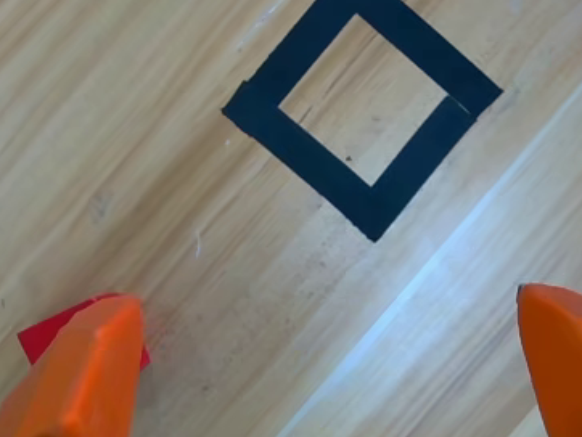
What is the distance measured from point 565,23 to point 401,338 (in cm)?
18.1

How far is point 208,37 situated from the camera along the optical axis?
330mm

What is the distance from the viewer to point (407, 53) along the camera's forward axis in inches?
12.98

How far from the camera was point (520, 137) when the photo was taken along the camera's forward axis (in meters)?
0.327

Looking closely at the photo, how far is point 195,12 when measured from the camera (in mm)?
331

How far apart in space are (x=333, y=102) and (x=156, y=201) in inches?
4.07

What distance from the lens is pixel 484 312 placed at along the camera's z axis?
1.056 feet

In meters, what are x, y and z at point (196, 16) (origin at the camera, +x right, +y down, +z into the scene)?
(-0.048, -0.102, 0.331)

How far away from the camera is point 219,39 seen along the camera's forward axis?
0.330 metres

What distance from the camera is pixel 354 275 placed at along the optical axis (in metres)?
0.323

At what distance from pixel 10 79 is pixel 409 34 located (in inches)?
8.05

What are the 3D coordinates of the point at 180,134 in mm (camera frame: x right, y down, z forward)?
(-56, -42, 328)

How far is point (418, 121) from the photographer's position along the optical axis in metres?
0.328

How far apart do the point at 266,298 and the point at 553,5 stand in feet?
0.687
